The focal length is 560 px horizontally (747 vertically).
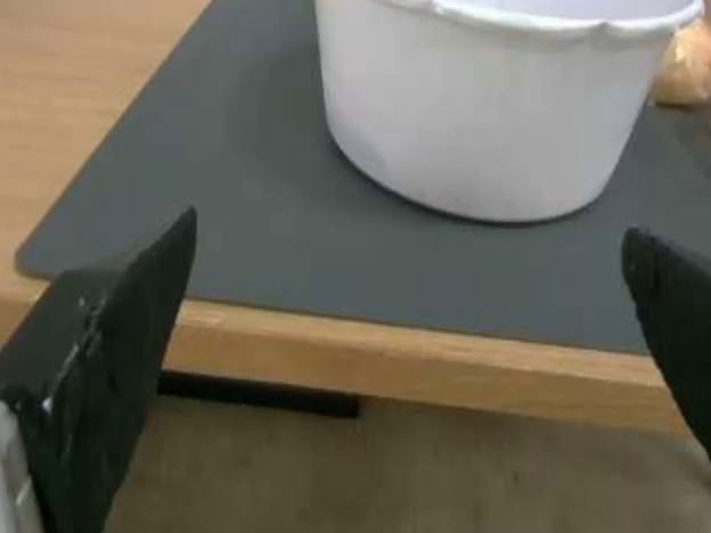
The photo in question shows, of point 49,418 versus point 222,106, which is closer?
point 49,418

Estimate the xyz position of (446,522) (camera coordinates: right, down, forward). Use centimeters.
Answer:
(18.0, 37.6, 110.4)

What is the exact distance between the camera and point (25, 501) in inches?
2.91

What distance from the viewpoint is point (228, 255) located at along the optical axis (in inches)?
11.11

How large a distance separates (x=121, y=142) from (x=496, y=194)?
0.23 m

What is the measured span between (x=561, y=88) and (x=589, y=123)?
0.100 feet

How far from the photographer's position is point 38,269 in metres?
0.26

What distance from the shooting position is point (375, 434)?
4.031 ft

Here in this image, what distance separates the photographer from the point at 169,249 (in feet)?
0.37

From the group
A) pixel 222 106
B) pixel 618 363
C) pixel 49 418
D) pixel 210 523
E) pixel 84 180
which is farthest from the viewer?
pixel 210 523

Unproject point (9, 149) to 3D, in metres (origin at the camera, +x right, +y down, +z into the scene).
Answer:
(-0.207, -0.053, 0.334)

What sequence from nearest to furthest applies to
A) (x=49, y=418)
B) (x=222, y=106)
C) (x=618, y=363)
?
(x=49, y=418) → (x=618, y=363) → (x=222, y=106)

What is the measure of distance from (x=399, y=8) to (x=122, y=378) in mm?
199

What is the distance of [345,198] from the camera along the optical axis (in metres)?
0.32

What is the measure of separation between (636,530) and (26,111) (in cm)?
117.3

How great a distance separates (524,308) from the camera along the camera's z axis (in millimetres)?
272

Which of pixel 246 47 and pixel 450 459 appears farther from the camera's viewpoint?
pixel 450 459

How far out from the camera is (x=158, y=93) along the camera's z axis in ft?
1.28

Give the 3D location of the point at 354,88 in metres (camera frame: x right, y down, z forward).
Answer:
(0.000, -0.073, 0.301)

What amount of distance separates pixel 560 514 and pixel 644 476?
0.22 m

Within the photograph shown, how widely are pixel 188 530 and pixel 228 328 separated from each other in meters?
0.93

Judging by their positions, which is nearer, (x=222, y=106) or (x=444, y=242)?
(x=444, y=242)

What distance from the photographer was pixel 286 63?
43.9 cm
